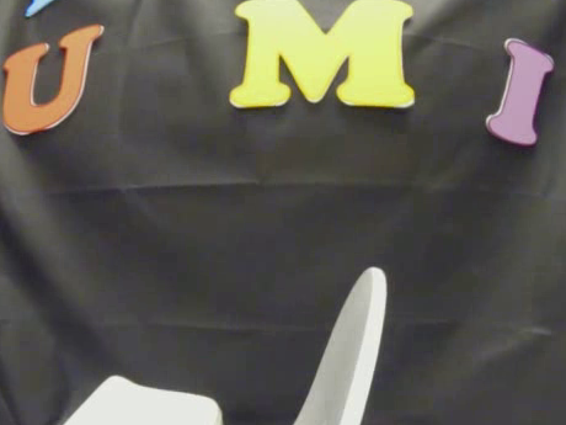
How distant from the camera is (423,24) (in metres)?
0.764

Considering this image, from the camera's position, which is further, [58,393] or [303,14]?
[58,393]

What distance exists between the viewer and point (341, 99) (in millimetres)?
824

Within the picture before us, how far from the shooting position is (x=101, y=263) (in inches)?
38.85

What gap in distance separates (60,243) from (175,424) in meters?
0.764

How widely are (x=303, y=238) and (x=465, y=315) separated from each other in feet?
1.501

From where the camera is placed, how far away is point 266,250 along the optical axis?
92.0 centimetres

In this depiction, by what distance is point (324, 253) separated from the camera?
902 mm

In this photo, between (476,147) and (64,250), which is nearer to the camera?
(476,147)

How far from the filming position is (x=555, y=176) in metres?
0.772

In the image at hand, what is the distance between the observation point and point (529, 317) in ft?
2.700

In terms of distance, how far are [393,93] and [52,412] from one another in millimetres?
1463

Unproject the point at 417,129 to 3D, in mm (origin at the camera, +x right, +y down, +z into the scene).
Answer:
(282, -220, 823)

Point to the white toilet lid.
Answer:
(350,362)

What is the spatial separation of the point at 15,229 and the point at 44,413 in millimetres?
693

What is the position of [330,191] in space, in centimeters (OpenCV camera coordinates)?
(10.2, -5.4, 87.6)

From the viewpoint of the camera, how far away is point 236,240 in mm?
925

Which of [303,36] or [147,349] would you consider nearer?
[303,36]
